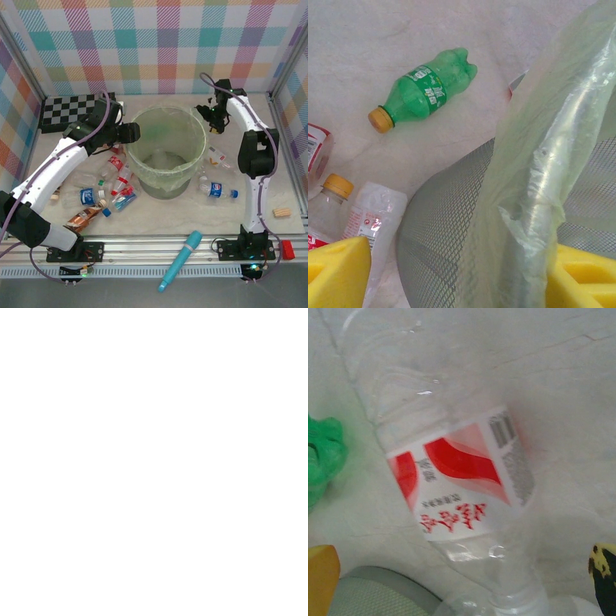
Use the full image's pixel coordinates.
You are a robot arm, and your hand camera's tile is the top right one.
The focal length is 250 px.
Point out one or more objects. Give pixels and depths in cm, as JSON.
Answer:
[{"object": "bag liner", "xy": [540, 148], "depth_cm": 7.1}]

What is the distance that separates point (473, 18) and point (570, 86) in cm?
41.9

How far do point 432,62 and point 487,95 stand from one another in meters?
0.119

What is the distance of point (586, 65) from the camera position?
7.7 centimetres

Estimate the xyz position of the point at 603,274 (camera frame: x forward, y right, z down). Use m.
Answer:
(0.070, 0.037, 0.032)

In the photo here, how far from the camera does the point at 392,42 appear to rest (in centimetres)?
36.4

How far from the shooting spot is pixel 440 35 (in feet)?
1.314

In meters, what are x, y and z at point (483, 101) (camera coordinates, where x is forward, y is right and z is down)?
(0.406, 0.033, -0.083)

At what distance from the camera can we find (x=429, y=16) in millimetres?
400

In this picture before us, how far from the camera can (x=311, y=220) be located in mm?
243

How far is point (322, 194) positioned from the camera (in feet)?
0.841

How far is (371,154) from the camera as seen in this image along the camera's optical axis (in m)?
0.318

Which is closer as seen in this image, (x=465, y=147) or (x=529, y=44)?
(x=465, y=147)

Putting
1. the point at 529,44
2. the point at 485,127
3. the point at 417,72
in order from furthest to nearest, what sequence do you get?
1. the point at 529,44
2. the point at 485,127
3. the point at 417,72

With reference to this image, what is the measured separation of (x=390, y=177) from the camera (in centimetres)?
32.1

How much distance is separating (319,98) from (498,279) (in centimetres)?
32.4

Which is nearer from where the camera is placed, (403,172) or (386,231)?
(386,231)

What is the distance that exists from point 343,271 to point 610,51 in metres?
0.100
